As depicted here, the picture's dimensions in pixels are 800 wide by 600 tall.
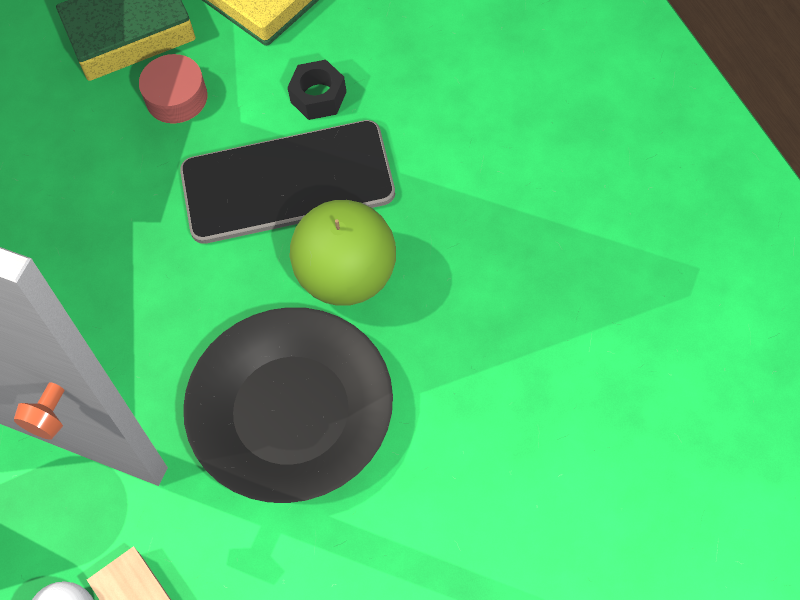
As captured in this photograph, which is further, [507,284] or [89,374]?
[507,284]

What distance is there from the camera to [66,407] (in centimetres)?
78.2

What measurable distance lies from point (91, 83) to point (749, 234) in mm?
521

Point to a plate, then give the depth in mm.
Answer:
(288, 405), 893 mm

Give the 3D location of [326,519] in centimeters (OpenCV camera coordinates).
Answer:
(-4.9, 14.5, 85.9)

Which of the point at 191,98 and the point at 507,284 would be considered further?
the point at 191,98

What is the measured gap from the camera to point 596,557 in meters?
0.837

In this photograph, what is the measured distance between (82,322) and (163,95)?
0.188 meters

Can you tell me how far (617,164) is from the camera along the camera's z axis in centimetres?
96.9

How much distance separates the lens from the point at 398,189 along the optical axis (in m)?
0.970

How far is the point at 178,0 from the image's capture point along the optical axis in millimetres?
1024

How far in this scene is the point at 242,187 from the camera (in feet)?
3.180

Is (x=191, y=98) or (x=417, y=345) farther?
(x=191, y=98)

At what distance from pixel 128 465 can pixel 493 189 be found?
0.332 m

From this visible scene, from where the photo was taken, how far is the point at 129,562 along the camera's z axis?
32.84 inches

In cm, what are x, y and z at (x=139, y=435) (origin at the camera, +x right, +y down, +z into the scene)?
(-16.3, 8.5, 81.2)

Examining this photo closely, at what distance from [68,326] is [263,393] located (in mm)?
244

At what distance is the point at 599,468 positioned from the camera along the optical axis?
2.835ft

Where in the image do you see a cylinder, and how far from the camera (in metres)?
(173, 88), 0.995 metres
